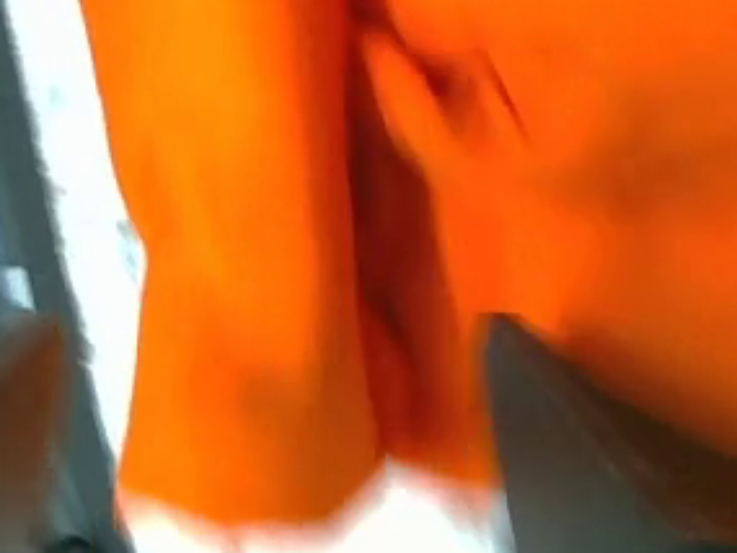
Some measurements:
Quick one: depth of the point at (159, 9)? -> 16.2 cm
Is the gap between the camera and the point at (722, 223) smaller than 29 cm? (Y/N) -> Y
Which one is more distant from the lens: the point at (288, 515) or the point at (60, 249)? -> the point at (60, 249)
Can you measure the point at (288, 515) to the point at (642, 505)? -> 9.3 cm
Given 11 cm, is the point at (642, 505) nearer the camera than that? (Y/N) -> Y
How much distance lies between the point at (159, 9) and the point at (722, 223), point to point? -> 9.3 cm
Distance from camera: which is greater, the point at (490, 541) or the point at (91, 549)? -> the point at (91, 549)
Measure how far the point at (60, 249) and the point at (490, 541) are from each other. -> 18.5 cm
